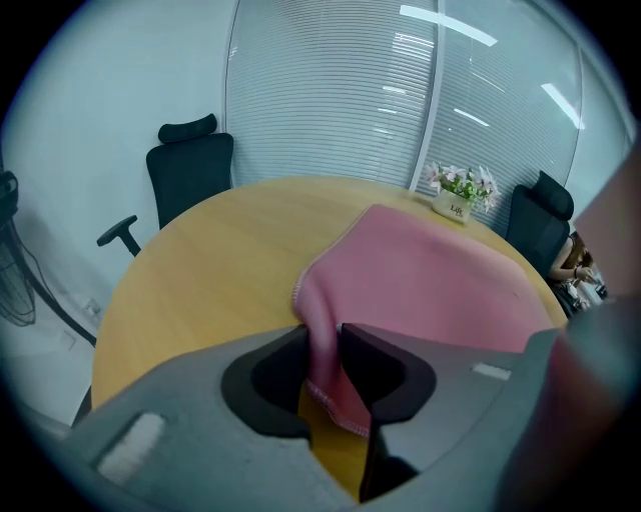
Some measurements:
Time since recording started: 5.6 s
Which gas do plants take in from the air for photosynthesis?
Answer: Plants take in carbon dioxide for photosynthesis.
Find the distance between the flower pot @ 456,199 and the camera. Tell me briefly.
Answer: Somewhere near 353 millimeters.
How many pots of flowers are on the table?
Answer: There is one pot of flowers on the table.
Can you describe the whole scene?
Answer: A pink cloth lies on a rounded wooden table, with a gripper's dark jaws at its near edge. A pot of flowers stands on the far side of the table, and black office chairs are placed around it. Behind them are a white wall and glass panels with blinds, and a person is partly visible at the right.
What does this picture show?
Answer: It shows a gripper reaching toward a pink cloth on a wooden table in an office room.
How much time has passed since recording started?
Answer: 5.6 s have passed since recording started.
